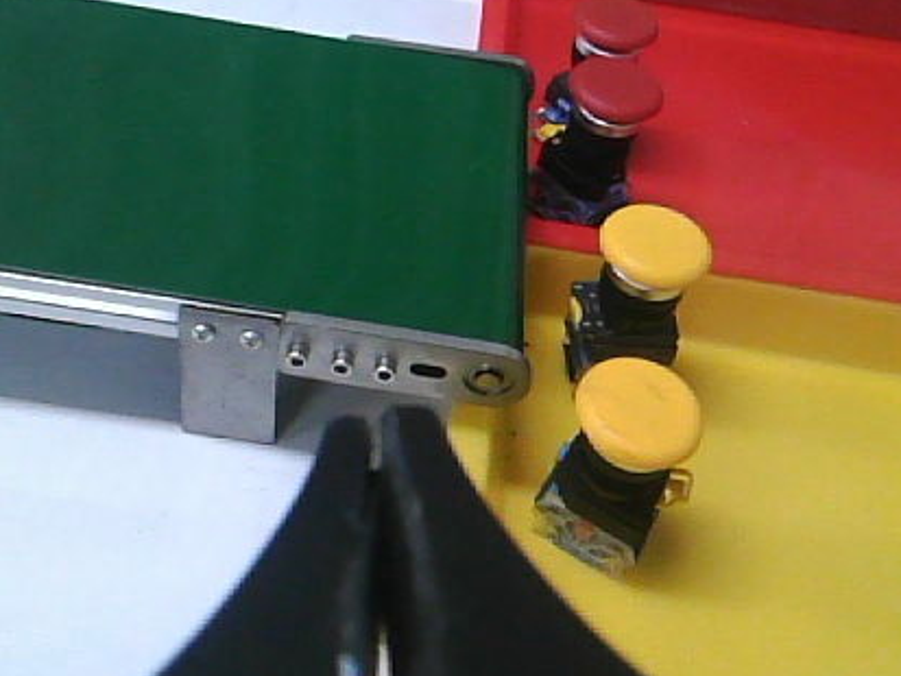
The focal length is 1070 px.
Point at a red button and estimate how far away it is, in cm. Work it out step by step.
Pixel: (611, 20)
Edges: (577, 22), (657, 22)
Size in the image = 657 - 577 = 80 px
Actual size ≈ 3.5 cm
Depth = focal length * actual size / size in the image = 1070 * 3.5 / 80 = 46.8 cm
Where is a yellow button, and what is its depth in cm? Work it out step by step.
Pixel: (640, 415)
Edges: (579, 414), (699, 414)
Size in the image = 699 - 579 = 120 px
Actual size ≈ 3.6 cm
Depth = focal length * actual size / size in the image = 1070 * 3.6 / 120 = 32.1 cm
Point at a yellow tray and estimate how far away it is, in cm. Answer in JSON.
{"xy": [858, 587], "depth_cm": 36.5}
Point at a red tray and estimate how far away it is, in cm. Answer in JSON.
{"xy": [865, 129], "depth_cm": 54.6}
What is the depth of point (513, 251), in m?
0.370
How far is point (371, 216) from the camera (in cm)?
37.5
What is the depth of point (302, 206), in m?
0.376
